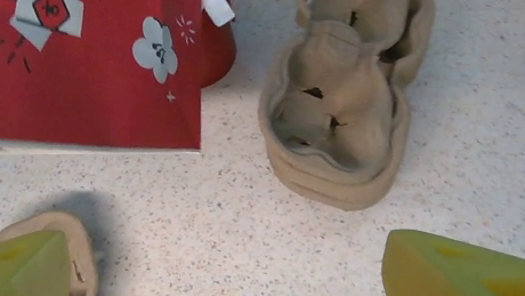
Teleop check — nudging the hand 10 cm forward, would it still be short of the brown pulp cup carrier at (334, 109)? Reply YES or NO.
YES

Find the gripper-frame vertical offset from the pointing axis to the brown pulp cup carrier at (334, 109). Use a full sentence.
The TCP, moving up or down in the tool frame to center on the brown pulp cup carrier at (334, 109), needs to go 10.8 cm down.

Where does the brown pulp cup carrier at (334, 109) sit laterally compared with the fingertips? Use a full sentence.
Seen from the wrist camera, the brown pulp cup carrier at (334, 109) is offset from the fingertips by 9.3 cm to the right.

